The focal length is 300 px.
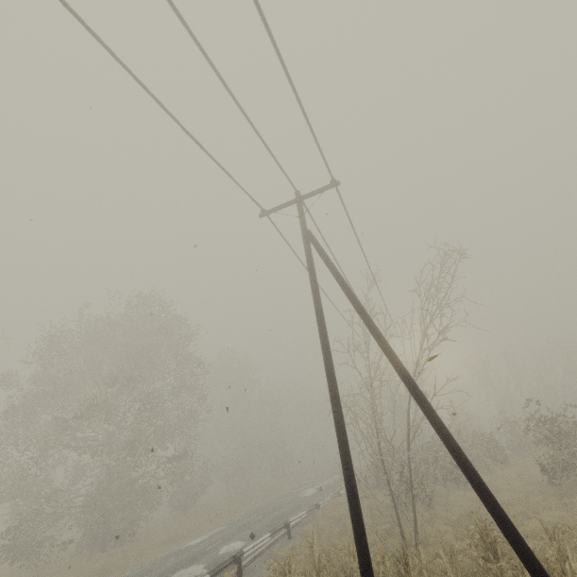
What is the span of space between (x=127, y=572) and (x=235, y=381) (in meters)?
26.9

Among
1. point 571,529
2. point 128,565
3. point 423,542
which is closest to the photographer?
point 571,529

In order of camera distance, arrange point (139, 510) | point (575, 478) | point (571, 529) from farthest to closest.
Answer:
1. point (139, 510)
2. point (575, 478)
3. point (571, 529)

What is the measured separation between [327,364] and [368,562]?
406 centimetres

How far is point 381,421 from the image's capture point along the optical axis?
12826 mm

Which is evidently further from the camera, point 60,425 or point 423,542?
point 60,425

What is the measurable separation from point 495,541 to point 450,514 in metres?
7.68

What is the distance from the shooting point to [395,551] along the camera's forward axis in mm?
11329

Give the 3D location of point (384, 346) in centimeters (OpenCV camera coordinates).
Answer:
(238, 145, 742)

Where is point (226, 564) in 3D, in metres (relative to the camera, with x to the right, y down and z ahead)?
(-2.53, 11.28, 12.20)

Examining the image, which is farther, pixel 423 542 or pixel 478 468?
pixel 478 468

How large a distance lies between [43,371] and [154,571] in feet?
45.2

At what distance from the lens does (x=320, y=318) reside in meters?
8.41

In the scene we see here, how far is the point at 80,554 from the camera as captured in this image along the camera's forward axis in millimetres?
20984

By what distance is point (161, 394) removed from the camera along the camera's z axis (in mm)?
24709

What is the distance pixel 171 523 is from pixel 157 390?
41.7 ft

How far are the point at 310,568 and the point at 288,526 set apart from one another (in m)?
6.86

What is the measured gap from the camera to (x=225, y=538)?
59.6 ft

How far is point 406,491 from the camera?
17.0m

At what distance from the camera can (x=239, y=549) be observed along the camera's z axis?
15847 millimetres

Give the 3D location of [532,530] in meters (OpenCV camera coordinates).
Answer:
(8.96, 8.92, 10.89)

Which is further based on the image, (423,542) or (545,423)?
(545,423)
